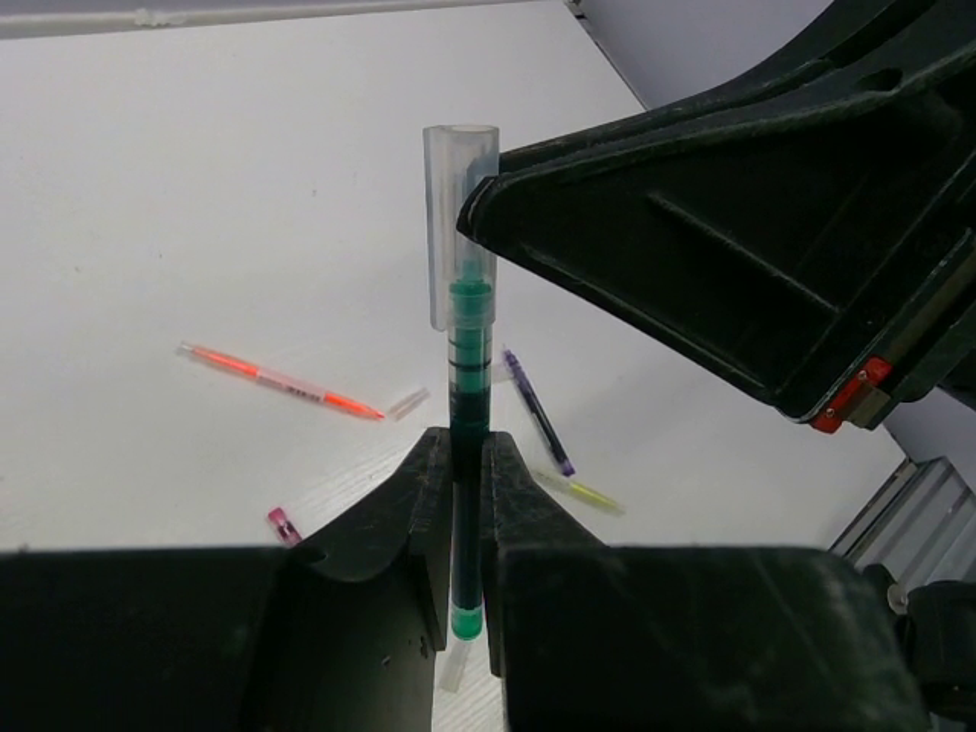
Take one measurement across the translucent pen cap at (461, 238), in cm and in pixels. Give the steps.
Real size ~ 4.1 cm
Endpoints: (461, 125), (461, 324)
Apparent size = 324 - 125 = 199 px
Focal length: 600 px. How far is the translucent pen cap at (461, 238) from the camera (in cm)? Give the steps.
Distance from the camera = focal length * real size / apparent size = 600 * 4.1 / 199 = 12.4 cm
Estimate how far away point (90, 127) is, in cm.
44.2
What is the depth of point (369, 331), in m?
0.464
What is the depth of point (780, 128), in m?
0.115
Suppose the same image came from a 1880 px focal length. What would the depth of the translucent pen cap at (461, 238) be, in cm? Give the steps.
Distance from the camera = focal length * real size / apparent size = 1880 * 4.1 / 199 = 38.7 cm
